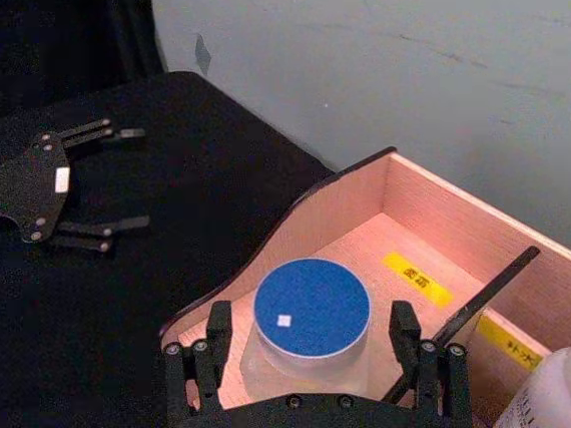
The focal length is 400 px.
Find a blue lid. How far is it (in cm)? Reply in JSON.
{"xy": [310, 301], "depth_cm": 17.0}
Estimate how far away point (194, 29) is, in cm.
67.7
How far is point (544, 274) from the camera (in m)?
0.211
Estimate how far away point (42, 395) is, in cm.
28.8
